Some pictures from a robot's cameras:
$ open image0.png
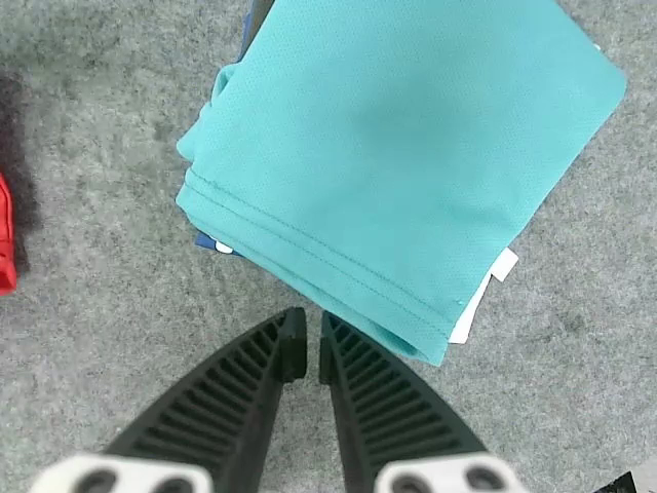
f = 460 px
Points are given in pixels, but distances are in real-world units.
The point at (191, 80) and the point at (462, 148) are 6 inches apart.
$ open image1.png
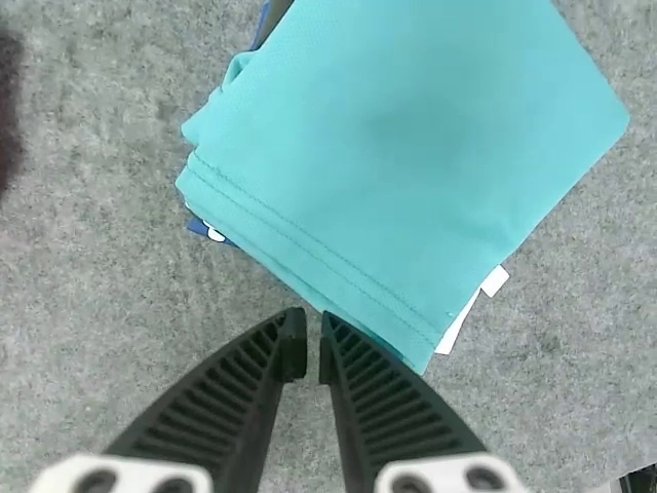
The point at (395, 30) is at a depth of 7 inches.
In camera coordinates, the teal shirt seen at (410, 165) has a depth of 8 inches.
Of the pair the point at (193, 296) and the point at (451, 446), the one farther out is the point at (193, 296).
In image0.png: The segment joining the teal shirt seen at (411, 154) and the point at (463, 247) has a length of 2 inches.
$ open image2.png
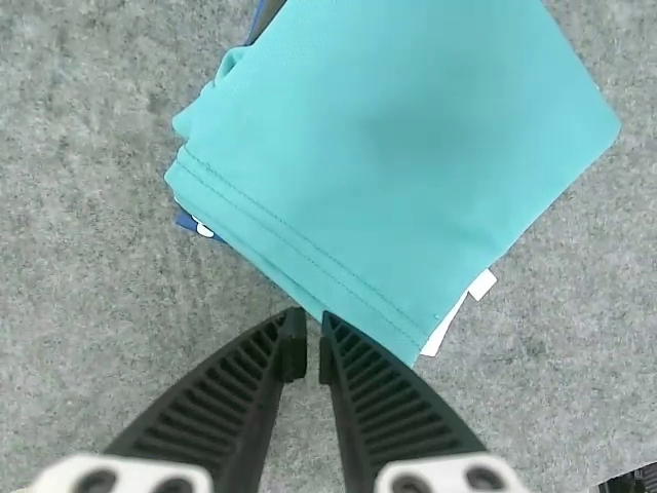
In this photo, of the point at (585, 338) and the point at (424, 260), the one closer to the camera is the point at (424, 260).
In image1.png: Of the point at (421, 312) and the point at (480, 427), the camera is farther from the point at (480, 427).
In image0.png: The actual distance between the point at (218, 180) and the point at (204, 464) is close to 6 inches.
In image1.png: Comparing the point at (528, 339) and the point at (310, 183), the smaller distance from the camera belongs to the point at (310, 183).
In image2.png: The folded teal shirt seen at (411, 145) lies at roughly 8 inches from the camera.
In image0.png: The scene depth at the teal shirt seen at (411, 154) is 8 inches.
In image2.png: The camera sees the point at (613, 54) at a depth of 11 inches.
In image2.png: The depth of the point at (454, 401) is 12 inches.
